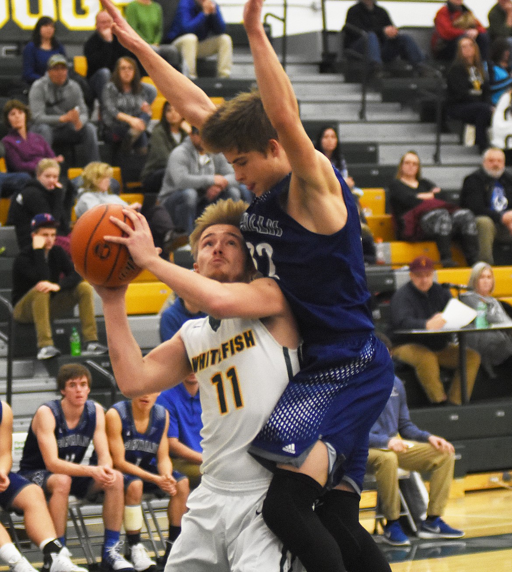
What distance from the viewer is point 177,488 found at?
967cm

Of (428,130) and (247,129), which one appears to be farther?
(428,130)

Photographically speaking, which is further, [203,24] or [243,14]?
[203,24]

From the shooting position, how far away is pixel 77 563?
9559 mm

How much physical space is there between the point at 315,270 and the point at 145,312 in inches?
360

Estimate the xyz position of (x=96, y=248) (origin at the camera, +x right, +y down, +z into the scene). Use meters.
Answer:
(-0.40, -0.09, 4.23)

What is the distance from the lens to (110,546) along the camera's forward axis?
927 cm

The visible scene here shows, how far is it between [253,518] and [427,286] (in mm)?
9030

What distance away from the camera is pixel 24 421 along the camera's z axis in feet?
37.9

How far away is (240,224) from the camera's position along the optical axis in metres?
4.76

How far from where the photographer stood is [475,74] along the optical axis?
19.6 m

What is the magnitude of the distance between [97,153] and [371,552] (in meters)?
11.4

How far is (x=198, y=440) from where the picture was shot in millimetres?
10433

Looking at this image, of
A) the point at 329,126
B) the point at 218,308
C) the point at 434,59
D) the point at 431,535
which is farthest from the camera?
the point at 434,59

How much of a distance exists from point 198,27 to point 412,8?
4902mm

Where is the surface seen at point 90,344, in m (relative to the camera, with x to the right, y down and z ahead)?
(-1.19, 0.42, 12.22)

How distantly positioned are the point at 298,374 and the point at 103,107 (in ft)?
38.5

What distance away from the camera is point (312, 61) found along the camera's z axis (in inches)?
859

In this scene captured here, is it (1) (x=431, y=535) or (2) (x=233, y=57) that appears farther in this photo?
(2) (x=233, y=57)

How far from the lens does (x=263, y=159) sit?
4.42 metres

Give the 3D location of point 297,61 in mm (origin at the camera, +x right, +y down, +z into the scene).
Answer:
(536, -2870, 21760)

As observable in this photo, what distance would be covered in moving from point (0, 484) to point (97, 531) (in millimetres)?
1844

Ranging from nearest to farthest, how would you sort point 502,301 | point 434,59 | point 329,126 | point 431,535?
point 431,535, point 502,301, point 329,126, point 434,59
